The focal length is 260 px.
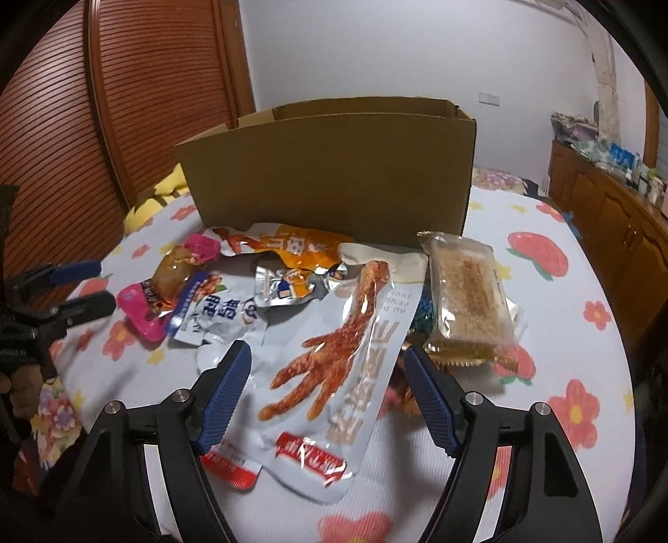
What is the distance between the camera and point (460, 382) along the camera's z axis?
0.433ft

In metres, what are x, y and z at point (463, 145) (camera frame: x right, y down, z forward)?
(0.098, -0.095, 0.149)

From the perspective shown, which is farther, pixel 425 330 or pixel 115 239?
pixel 115 239

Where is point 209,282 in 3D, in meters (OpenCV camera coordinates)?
(-0.100, 0.005, 0.203)

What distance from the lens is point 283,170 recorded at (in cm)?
21.6

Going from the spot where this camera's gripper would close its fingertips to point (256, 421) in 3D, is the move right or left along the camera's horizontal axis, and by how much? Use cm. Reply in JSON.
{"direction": "left", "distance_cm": 3.9}

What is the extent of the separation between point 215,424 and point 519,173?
93.38 inches

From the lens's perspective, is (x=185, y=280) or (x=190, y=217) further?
(x=190, y=217)

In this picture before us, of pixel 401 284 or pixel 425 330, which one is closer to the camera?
pixel 425 330

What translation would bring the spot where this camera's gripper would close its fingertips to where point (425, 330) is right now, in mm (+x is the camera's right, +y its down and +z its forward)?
(58, -4, 15)

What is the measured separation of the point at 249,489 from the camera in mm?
98

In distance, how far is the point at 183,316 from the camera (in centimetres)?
18.3

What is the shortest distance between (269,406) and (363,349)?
61 mm

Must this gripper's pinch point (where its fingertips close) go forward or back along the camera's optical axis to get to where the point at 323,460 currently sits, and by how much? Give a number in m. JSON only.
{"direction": "back", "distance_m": 0.025}

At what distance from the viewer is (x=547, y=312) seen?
0.15 metres

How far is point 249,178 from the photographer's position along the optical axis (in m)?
0.23

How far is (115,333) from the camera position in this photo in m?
0.19

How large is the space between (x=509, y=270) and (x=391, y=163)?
0.14 meters

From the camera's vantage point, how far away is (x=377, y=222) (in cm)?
22.5

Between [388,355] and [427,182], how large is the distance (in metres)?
0.13

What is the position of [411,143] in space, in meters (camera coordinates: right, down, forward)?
(0.062, -0.098, 0.163)

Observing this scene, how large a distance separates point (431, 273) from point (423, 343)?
0.159 feet

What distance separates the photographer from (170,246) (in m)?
0.30

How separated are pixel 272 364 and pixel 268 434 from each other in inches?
1.74

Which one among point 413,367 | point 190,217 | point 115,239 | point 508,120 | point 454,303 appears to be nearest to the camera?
point 413,367

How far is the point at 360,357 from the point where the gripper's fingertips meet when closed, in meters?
0.02

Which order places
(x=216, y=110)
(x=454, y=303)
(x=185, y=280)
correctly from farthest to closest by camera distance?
(x=216, y=110) → (x=185, y=280) → (x=454, y=303)
